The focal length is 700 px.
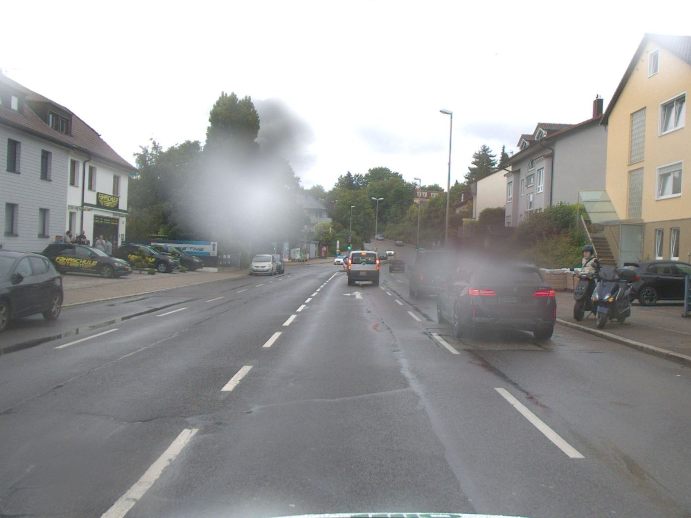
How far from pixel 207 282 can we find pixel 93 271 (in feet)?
21.3

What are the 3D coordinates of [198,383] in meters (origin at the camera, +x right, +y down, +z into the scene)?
(-1.76, 1.42, 8.40)

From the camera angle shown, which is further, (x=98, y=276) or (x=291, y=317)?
(x=98, y=276)

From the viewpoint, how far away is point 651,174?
32.2 m

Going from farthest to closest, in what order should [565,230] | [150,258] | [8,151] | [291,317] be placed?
[150,258], [565,230], [8,151], [291,317]

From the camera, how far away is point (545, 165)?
48.9 meters

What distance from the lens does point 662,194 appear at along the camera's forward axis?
103 feet

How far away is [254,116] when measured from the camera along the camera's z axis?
66302 mm

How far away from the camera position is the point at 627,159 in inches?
1378

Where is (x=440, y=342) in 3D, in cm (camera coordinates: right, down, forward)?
(173, 145, 1267)

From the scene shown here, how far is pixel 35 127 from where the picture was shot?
35604 mm

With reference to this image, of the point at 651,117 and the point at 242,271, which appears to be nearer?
the point at 651,117

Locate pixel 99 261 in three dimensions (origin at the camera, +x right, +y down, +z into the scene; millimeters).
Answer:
(-11773, 112, 33794)

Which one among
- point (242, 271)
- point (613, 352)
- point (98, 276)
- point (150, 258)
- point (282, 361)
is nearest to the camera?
point (282, 361)

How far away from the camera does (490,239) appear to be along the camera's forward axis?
56219 millimetres

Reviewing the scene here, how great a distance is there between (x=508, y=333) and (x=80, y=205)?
3443cm

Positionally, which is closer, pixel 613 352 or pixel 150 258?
pixel 613 352

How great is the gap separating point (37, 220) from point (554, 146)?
33.2 m

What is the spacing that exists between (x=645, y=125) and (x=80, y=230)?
31.5m

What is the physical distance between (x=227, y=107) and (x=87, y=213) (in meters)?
27.8

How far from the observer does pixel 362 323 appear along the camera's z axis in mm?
15871

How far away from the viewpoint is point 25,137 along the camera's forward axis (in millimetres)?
34050

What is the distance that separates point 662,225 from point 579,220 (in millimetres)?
7353
